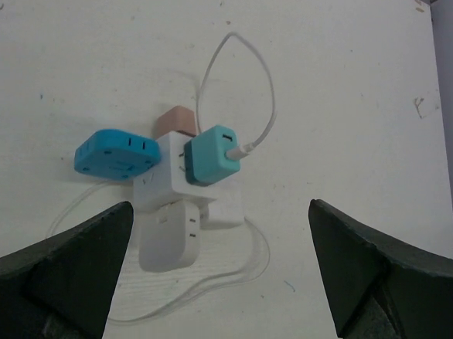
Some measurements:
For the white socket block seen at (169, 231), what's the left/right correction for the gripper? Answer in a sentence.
The lateral shift required before the jaws line up with the white socket block seen at (169, 231) is 2 in to the left.
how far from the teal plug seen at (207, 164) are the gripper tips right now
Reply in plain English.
Distance from the fingertips to the teal plug seen at (207, 164): 4 in.
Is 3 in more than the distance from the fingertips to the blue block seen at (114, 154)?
no
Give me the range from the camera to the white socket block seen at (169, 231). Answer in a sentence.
The depth at the white socket block seen at (169, 231) is 10 in.
